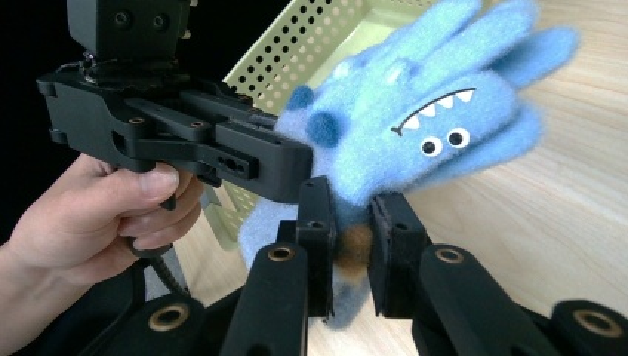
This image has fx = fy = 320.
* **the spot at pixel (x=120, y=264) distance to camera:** 0.20 m
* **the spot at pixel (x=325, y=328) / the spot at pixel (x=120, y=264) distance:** 0.15 m
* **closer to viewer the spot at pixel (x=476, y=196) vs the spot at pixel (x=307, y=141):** the spot at pixel (x=307, y=141)
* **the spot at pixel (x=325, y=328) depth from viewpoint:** 0.25 m
